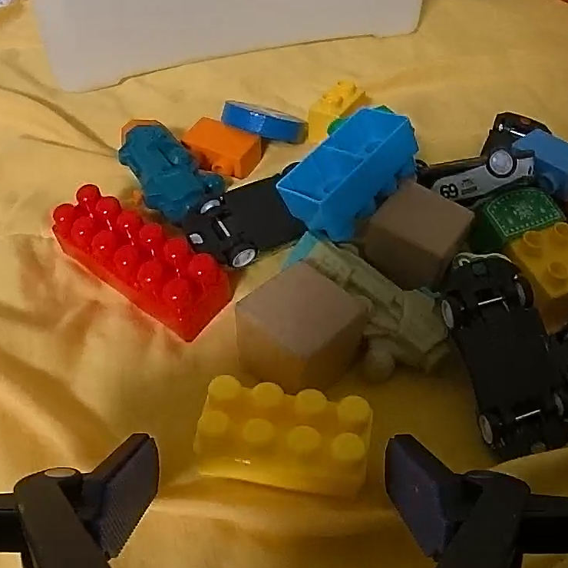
When the yellow studded brick located at (283, 444) is moved to the red brick located at (141, 260), does it go right or left in the photo? Answer: left
To get the teal car located at (168, 172) over to the yellow studded brick located at (283, 444), would it have to go right or left in the image? Answer: right
In comparison with the blue open brick located at (348, 172), is the teal car located at (168, 172) positioned left or right in the photo? Answer: left
Toward the red brick located at (141, 260) in the image: is the blue open brick located at (348, 172) moved up or down? Answer: down
Based on the photo, is the red brick located at (141, 260) narrow enough to grip with fingers that open to 5cm? Write 1 for yes and 0 for no. Answer: 1
If the teal car located at (168, 172) is the reference, is the yellow studded brick located at (283, 444) farther from the camera or closer? Answer: closer
Can you tell me if the yellow studded brick located at (283, 444) is narrow enough for a gripper that opens to 1cm? Write 1 for yes and 0 for no. Answer: 0
To get to the yellow studded brick located at (283, 444), does the teal car located at (168, 172) need to travel up or down in the frame? Answer: down
